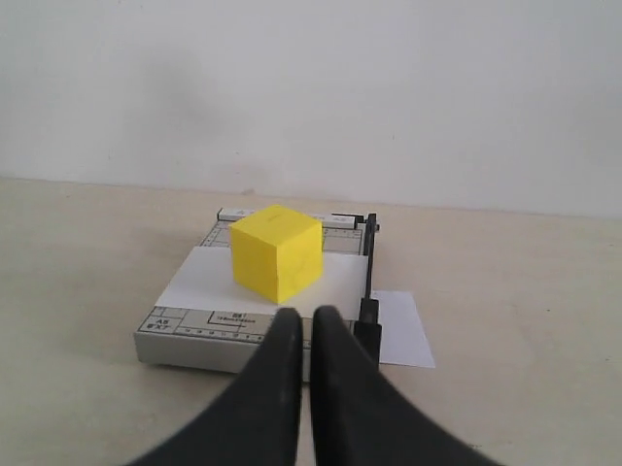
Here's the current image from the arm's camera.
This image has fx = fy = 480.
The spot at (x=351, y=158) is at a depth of 66.6 cm.
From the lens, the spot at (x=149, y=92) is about 68.7 cm away.
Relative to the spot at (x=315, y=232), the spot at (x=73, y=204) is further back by 28.9 cm.
